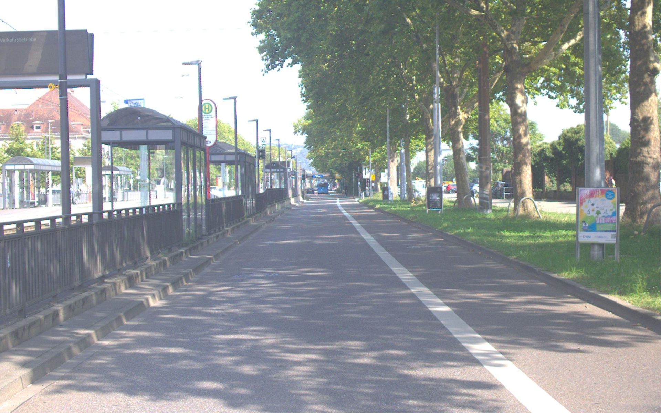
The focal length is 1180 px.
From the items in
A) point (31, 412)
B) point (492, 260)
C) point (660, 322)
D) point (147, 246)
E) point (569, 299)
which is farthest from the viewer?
point (492, 260)

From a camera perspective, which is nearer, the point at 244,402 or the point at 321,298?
the point at 244,402

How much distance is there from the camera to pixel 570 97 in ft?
213

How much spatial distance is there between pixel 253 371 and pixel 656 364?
326cm

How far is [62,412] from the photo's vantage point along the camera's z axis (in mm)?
8073

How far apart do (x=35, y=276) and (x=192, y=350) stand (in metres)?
1.93

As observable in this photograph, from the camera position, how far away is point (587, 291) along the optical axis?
49.2 ft

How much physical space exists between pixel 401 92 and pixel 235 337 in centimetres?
6831

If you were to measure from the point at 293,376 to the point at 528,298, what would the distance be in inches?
246

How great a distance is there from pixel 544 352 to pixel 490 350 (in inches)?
20.7

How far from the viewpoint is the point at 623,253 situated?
786 inches

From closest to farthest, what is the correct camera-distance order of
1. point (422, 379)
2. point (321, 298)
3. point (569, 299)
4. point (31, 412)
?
point (31, 412)
point (422, 379)
point (569, 299)
point (321, 298)

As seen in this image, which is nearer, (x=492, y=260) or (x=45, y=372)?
(x=45, y=372)

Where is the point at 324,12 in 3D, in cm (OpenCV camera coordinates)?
(-12, -584, 3644)

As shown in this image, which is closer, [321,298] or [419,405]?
[419,405]

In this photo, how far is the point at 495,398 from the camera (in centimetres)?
827

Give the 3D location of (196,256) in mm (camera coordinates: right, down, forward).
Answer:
(-2653, 1084, 23632)

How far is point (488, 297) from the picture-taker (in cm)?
1504

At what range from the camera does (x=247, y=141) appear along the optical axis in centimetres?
4459

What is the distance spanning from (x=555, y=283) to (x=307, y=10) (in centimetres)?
2176

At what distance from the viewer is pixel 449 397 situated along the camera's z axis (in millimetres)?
8324

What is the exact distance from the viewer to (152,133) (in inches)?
983

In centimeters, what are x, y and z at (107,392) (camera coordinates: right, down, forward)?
(-164, 141, 878)
